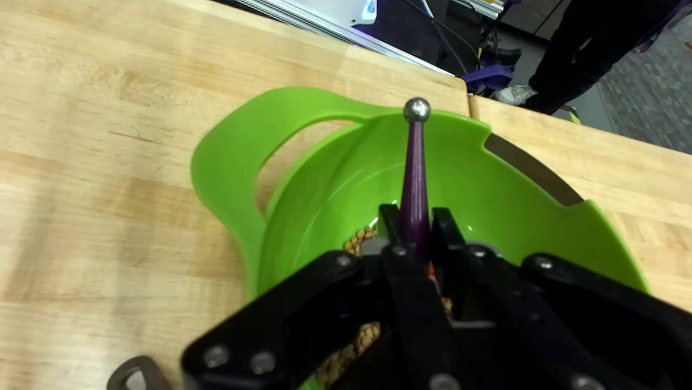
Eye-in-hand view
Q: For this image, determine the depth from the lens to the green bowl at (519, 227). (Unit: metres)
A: Approximately 0.232 metres.
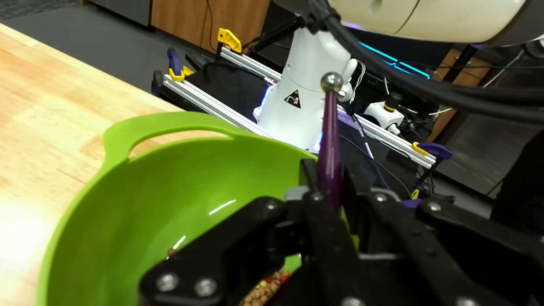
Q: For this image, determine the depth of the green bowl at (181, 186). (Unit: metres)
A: Approximately 0.230 metres.
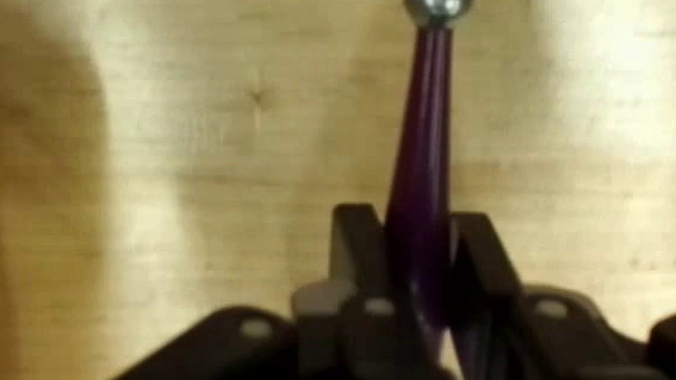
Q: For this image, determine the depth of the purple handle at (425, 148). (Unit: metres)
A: Approximately 0.142 metres.
